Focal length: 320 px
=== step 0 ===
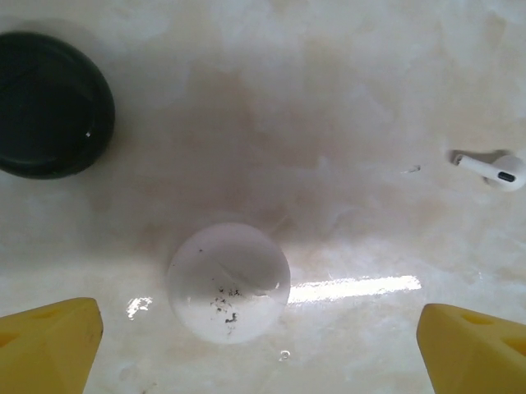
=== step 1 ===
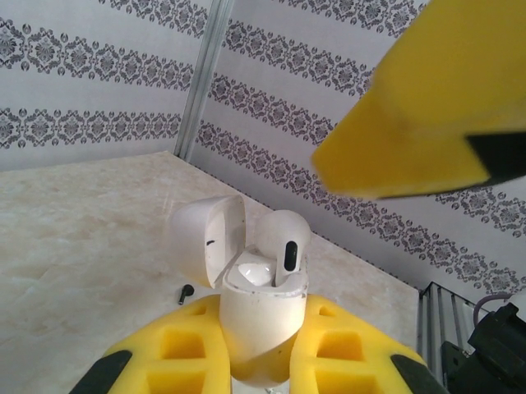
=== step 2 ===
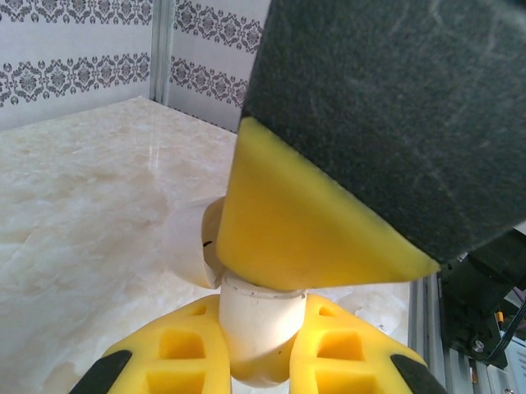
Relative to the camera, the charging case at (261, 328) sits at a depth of 6.8 centimetres.
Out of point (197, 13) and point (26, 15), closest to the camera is point (26, 15).
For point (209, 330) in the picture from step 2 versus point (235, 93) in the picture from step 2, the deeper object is point (235, 93) in the picture from step 2.
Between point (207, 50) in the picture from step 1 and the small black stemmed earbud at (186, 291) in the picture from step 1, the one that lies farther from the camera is point (207, 50) in the picture from step 1.
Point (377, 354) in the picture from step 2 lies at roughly 6.6 centimetres from the camera.
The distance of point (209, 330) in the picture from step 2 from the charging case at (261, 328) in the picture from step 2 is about 1.2 centimetres.
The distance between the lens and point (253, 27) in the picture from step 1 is 78.8 centimetres.
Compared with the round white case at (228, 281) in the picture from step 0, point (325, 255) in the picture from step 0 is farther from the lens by 2.5 centimetres.
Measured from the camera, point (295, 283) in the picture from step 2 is 6.1 centimetres away.
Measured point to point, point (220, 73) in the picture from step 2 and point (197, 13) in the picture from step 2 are 14.3 centimetres apart.
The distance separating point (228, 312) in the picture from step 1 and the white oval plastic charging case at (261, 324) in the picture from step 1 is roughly 0.8 centimetres.
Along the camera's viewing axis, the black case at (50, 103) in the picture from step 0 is 10.5 centimetres out.
